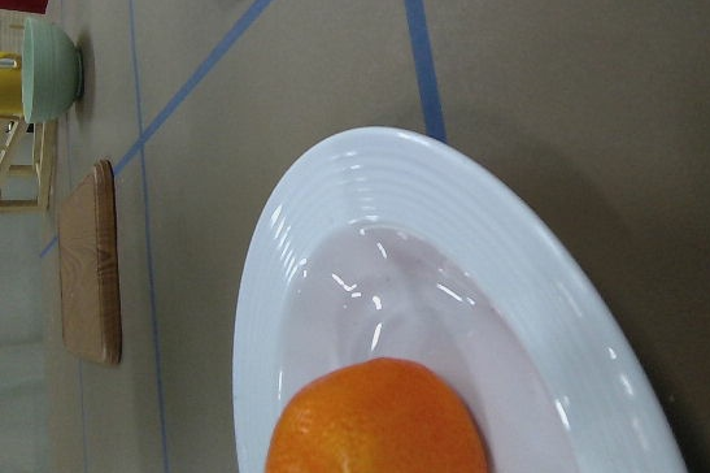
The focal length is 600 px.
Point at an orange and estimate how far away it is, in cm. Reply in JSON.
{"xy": [377, 425], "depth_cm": 17.1}
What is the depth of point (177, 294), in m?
0.467
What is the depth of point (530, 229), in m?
0.133
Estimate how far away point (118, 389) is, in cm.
63.7
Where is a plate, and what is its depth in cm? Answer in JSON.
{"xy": [390, 178], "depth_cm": 18.0}
